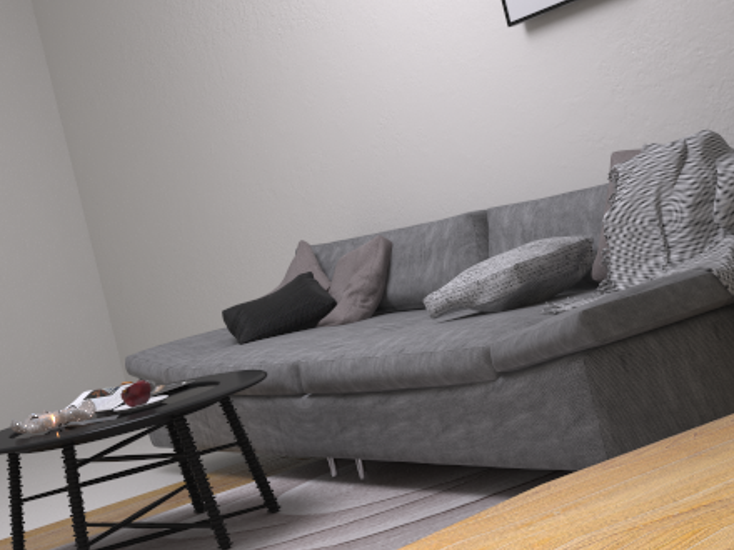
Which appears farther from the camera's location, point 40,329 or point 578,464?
point 40,329

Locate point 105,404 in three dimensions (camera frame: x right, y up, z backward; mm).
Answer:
(-805, -399, -4525)

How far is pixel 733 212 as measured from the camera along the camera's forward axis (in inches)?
153

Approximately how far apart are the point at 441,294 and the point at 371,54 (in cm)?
189

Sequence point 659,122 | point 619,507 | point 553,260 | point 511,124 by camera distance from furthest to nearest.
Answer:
1. point 511,124
2. point 659,122
3. point 553,260
4. point 619,507

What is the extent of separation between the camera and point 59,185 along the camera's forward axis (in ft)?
30.7

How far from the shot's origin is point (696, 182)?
3.99 metres

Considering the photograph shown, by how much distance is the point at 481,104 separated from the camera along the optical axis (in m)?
5.55

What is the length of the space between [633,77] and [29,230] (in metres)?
5.33

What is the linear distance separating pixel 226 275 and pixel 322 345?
9.56 ft

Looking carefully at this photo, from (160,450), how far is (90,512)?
1.39m

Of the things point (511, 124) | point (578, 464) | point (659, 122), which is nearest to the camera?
point (578, 464)

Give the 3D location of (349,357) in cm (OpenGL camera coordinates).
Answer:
(-6, -25, -448)

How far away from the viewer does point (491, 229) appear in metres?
5.14

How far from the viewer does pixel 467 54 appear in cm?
555

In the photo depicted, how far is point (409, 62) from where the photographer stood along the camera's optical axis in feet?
19.3

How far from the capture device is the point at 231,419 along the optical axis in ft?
14.7

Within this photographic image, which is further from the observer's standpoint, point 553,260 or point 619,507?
point 553,260

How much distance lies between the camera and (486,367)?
3.84 metres

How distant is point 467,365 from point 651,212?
0.69 m

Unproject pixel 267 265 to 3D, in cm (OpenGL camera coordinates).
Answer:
(-50, 5, -736)

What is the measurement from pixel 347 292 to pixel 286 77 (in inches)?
61.4
